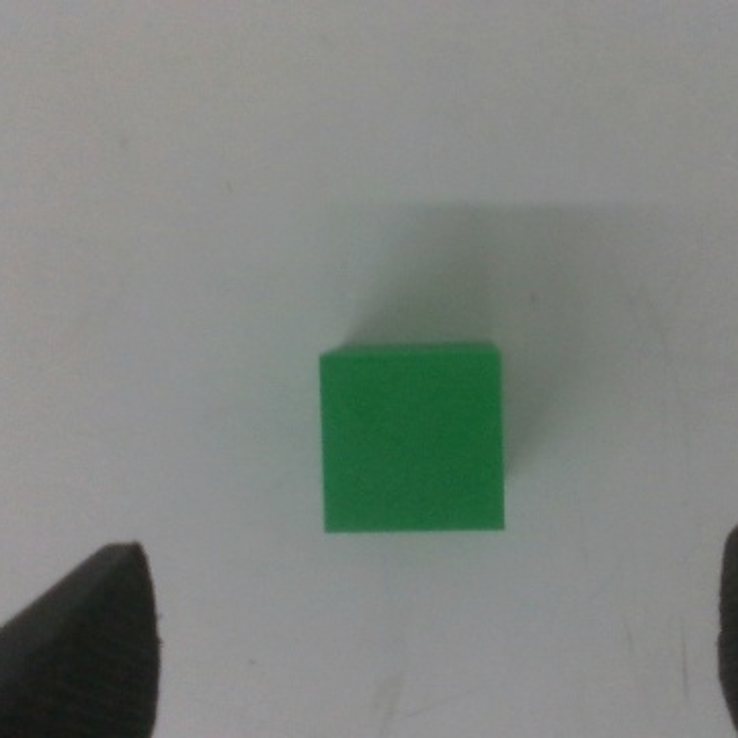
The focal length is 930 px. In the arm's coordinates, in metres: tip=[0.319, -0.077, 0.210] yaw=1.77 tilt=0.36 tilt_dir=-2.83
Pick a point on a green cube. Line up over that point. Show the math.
Green cube: pixel (415, 435)
Where the gripper would land: (460, 467)
Gap right in the picture ≈ -0.011 m
Gap up in the picture ≈ 0.009 m
Picture right, in the arm's axes = (cos(yaw), sin(yaw)) = (cos(1.77), sin(1.77)) = (-0.198, 0.980)
Picture up, in the arm's axes = (-sin(yaw), cos(yaw)) = (-0.980, -0.198)
Move = gap right · picture right + gap up · picture up = -0.011 · (-0.198, 0.980) + 0.009 · (-0.980, -0.198) = (-0.007, -0.013) m
Goal = tip + move = (0.319, -0.077) + (-0.007, -0.013) = (0.312, -0.090) m
Length of the move = √((-0.007)² + (-0.013)²) = 0.015 m
Already lined up (within 0.02 m)? 0.015 < 0.02, so yes
